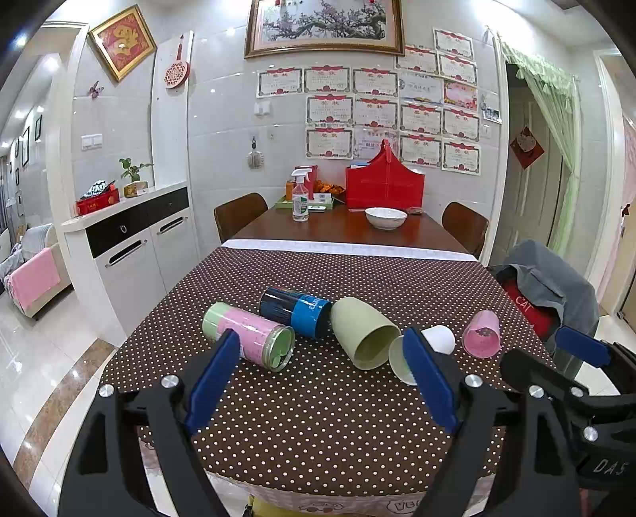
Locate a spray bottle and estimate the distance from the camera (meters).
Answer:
(300, 201), 0.964 meters

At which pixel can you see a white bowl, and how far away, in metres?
(386, 218), 0.871 metres

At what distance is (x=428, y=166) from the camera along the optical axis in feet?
4.226

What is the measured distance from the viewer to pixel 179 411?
61mm

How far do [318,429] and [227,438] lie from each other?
11.0 cm

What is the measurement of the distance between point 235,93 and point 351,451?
1.721m

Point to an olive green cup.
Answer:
(364, 338)

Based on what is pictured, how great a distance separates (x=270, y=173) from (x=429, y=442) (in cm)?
150.2

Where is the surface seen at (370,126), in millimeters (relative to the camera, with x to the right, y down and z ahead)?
(296, -808, 1231)

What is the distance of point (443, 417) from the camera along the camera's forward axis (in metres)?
0.065

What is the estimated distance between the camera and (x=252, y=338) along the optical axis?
0.309 m

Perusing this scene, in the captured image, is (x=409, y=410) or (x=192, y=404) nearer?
(x=192, y=404)

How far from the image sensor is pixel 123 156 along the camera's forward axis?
1089 mm

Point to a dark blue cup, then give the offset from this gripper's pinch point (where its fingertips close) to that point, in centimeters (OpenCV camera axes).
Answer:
[296,306], offset (-3.5, 2.8, 24.3)

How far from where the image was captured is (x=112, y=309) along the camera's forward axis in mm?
874

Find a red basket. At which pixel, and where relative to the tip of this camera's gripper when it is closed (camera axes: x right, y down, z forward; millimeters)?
(384,183), offset (337, -459, 1050)

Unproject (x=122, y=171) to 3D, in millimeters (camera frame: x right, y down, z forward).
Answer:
(-1201, -574, 1042)

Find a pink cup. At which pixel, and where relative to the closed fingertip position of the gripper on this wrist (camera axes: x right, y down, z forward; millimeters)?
[482,334], offset (270, 79, 199)

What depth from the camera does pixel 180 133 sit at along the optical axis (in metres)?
1.306

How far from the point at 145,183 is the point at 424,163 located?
164.4cm

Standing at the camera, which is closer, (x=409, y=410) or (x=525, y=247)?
(x=409, y=410)

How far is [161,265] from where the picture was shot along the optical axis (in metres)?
1.270

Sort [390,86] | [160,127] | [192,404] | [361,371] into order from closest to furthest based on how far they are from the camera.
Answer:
[192,404] → [361,371] → [390,86] → [160,127]
